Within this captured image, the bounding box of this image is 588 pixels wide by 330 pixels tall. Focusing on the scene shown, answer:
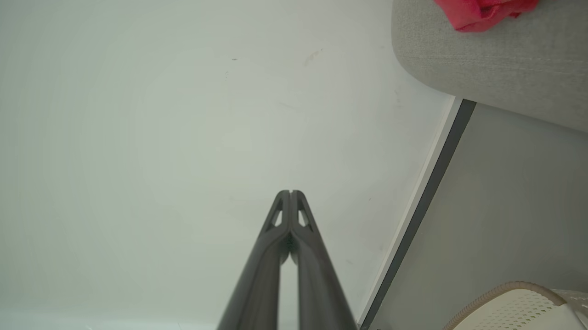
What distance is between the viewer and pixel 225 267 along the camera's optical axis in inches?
31.29

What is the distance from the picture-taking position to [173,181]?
61.9 centimetres

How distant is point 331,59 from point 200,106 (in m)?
0.32

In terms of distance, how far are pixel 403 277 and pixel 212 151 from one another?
79.5cm

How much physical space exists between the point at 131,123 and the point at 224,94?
0.24 metres

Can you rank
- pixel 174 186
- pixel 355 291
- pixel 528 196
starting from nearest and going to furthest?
pixel 528 196, pixel 174 186, pixel 355 291

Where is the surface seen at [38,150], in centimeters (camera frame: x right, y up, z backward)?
(-64.5, 8.1, -54.5)

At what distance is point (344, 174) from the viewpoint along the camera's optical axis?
25.21 inches

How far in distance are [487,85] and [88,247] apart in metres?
1.05

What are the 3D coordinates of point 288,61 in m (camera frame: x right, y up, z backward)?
(-0.006, 0.267, -0.493)

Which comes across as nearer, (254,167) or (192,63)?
(192,63)

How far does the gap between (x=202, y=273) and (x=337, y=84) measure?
29.84 inches

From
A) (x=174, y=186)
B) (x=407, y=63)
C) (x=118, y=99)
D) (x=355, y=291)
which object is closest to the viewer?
(x=407, y=63)

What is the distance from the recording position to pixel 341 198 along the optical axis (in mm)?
679

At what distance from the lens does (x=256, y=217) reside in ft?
2.28

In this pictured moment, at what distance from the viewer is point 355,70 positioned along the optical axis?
20.12 inches

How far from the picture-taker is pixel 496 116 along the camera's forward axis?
19.74 inches

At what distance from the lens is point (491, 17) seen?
5.47 inches

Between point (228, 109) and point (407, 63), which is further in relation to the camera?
point (228, 109)

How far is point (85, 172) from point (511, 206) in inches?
40.87

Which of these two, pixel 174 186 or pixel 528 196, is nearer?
pixel 528 196

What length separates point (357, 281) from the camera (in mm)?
875

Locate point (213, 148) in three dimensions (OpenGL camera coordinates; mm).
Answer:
(-201, 86, -581)
